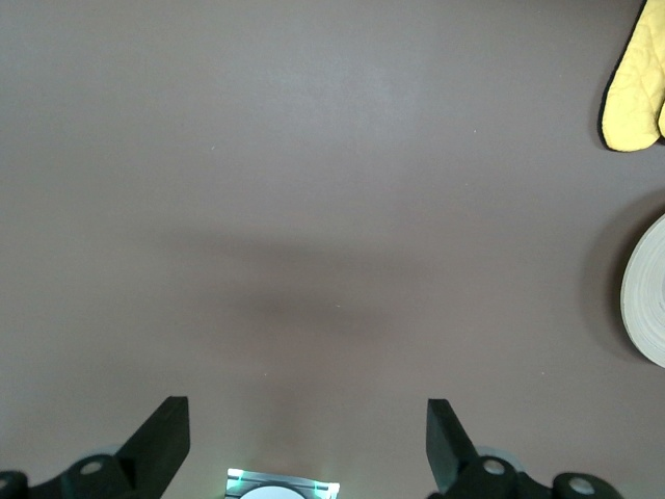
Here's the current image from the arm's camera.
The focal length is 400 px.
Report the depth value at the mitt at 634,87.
21.6 inches.
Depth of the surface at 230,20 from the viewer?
20.9 inches.
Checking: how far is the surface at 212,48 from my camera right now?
21.2 inches.
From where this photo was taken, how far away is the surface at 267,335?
25.1 inches.
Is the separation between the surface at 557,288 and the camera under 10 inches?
No.
